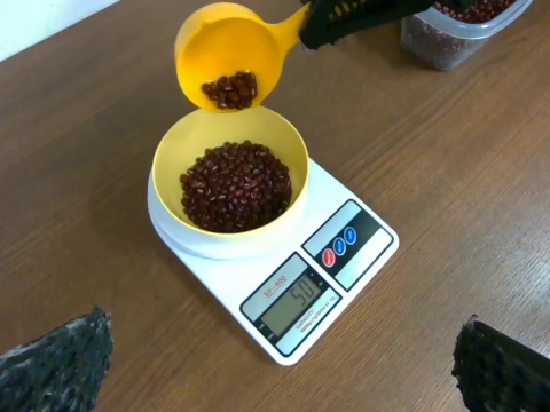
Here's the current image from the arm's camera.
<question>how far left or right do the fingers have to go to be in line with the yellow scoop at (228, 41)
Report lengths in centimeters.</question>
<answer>Left by 3.6 centimeters.</answer>
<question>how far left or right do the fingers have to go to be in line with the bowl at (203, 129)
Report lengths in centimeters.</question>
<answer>Left by 7.3 centimeters.</answer>
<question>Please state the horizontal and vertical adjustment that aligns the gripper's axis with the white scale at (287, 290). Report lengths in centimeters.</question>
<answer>Left by 0.1 centimeters, down by 12.6 centimeters.</answer>
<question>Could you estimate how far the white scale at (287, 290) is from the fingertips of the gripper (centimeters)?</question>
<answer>21.7 centimeters.</answer>
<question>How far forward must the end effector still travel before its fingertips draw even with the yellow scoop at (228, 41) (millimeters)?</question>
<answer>172 millimeters.</answer>
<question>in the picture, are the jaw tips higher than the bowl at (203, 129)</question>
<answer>No.</answer>
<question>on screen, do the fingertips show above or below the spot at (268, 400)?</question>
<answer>Above.</answer>
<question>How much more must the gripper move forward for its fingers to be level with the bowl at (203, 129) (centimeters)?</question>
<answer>24.5 centimeters.</answer>
